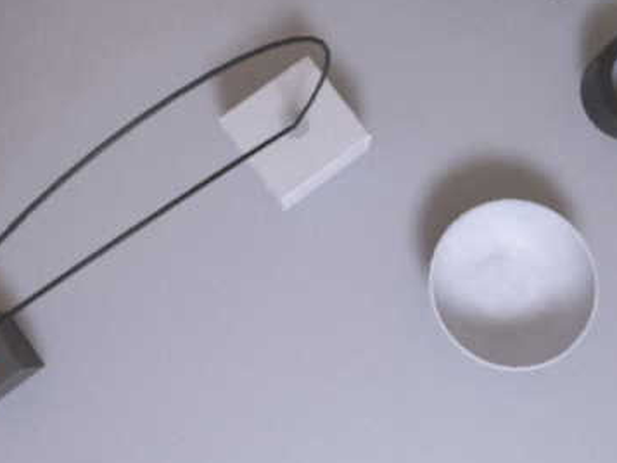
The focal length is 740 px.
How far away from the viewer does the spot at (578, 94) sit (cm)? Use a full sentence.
The camera sees the spot at (578, 94) at a depth of 77.0cm.

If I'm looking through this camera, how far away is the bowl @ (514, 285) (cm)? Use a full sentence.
The range from the camera to the bowl @ (514, 285) is 74.2cm.

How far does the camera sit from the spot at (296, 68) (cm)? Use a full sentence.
Measured from the camera, the spot at (296, 68) is 71.2cm away.

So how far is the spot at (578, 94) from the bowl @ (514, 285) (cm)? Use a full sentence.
The distance from the spot at (578, 94) to the bowl @ (514, 285) is 21.8cm.

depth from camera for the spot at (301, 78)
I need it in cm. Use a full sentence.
Along the camera's viewing axis, the spot at (301, 78) is 71.0cm out.

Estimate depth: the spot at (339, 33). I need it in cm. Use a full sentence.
Seen from the camera, the spot at (339, 33) lies at a depth of 78.1cm.

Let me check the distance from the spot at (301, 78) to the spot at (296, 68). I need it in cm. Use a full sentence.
Measured in 3D, the distance from the spot at (301, 78) to the spot at (296, 68) is 1.2cm.

